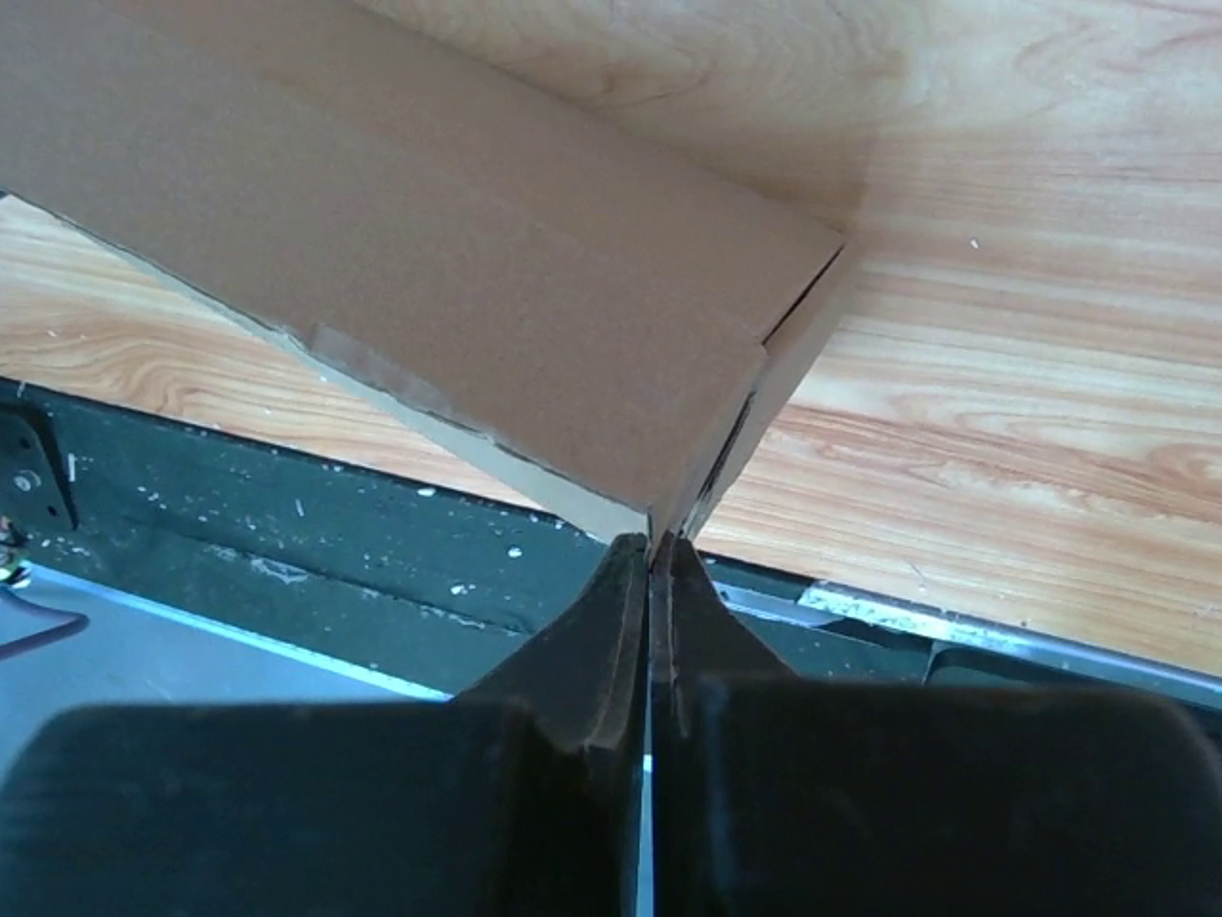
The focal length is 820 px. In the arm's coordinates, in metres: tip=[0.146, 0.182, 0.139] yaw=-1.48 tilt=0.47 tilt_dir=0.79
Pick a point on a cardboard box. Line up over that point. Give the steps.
Cardboard box: pixel (564, 297)
Going straight down, the gripper lands at: (762, 313)
Offset right in the picture ≈ -0.015 m
Offset up in the picture ≈ 0.041 m
Picture right, in the arm's axes = (cos(yaw), sin(yaw)) = (cos(-1.48), sin(-1.48)) = (0.091, -0.996)
Picture up, in the arm's axes = (-sin(yaw), cos(yaw)) = (0.996, 0.091)
Move = offset right * picture right + offset up * picture up = -0.015 * (0.091, -0.996) + 0.041 * (0.996, 0.091) = (0.039, 0.019) m
Goal = tip + move = (0.146, 0.182) + (0.039, 0.019) = (0.185, 0.201) m
Length of the move = sqrt(0.039^2 + 0.019^2) = 0.043 m
Lined up before moving (within 0.02 m)? 0.043 >= 0.02, so no
